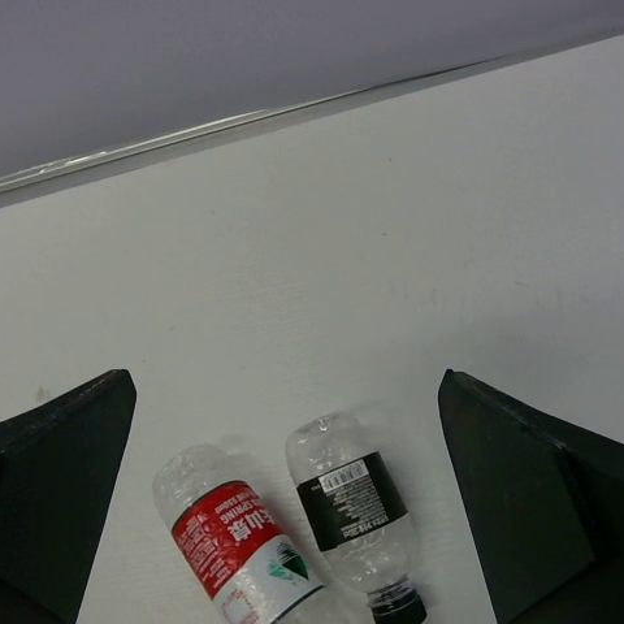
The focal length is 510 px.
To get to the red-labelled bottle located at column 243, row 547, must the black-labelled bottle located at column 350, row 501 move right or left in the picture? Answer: left
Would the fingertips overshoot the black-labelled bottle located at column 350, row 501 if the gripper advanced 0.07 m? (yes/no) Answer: yes
